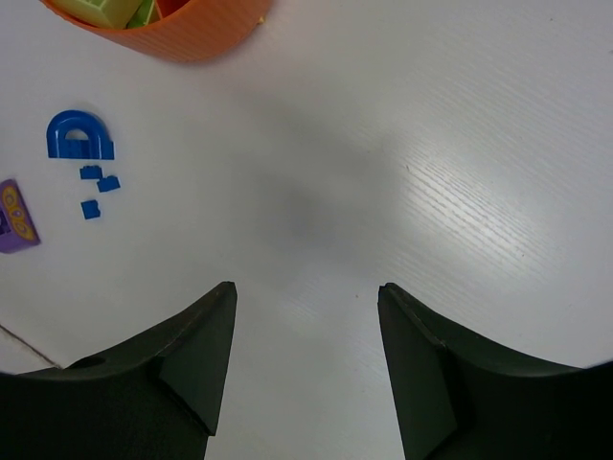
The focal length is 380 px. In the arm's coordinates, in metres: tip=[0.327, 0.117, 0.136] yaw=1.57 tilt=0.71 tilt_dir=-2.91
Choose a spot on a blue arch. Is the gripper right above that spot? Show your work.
Blue arch: at (99, 148)
Spot straight below the gripper: (344, 230)
Gap right in the image ≈ -0.203 m
Gap up in the image ≈ 0.065 m
Image right, in the arm's axes = (cos(yaw), sin(yaw)) = (cos(1.57), sin(1.57)) = (0.001, 1.000)
Image up, in the arm's axes = (-sin(yaw), cos(yaw)) = (-1.000, 0.001)
Move = gap right * image right + gap up * image up = -0.203 * (0.001, 1.000) + 0.065 * (-1.000, 0.001) = (-0.065, -0.203) m
New position = tip + move = (0.327, 0.117) + (-0.065, -0.203) = (0.262, -0.086) m
Length of the move = sqrt((-0.065)^2 + (-0.203)^2) = 0.213 m
Lined up (within 0.02 m)? 0.213 >= 0.02, so no
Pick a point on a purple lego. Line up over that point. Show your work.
Purple lego: at (17, 232)
Spot straight below the gripper: (344, 230)
Gap right in the image ≈ -0.285 m
Gap up in the image ≈ -0.006 m
Image right, in the arm's axes = (cos(yaw), sin(yaw)) = (cos(1.57), sin(1.57)) = (0.001, 1.000)
Image up, in the arm's axes = (-sin(yaw), cos(yaw)) = (-1.000, 0.001)
Move = gap right * image right + gap up * image up = -0.285 * (0.001, 1.000) + (-0.006) * (-1.000, 0.001) = (0.006, -0.285) m
New position = tip + move = (0.327, 0.117) + (0.006, -0.285) = (0.333, -0.168) m
Length of the move = sqrt(0.006^2 + (-0.285)^2) = 0.285 m
Lined up before moving (within 0.02 m)? 0.285 >= 0.02, so no
